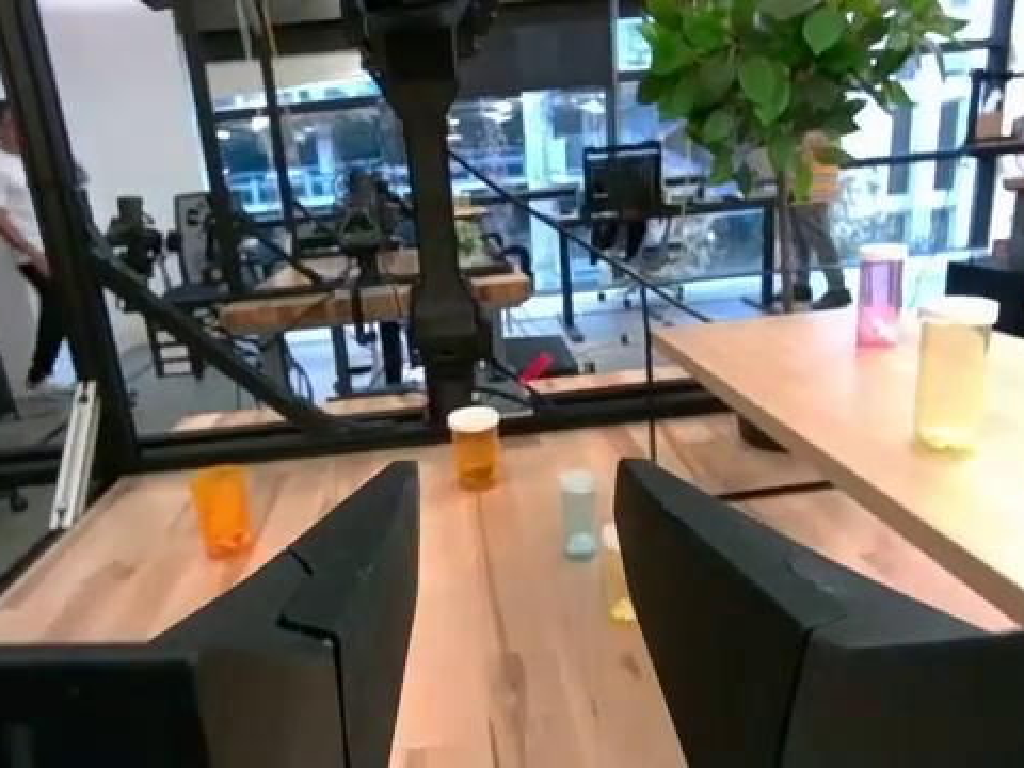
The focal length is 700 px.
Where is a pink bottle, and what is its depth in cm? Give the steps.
Location: (882, 257)
Edges: (878, 347), (883, 245)
Apparent size = sqrt((883 - 878)^2 + (347 - 245)^2) = 102 px
Actual size ≈ 6.4 cm
Depth = focal length * actual size / apparent size = 700 * 6.4 / 102 = 43.9 cm
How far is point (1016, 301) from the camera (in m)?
3.11
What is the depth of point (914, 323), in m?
0.49
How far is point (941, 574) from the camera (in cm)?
44.5
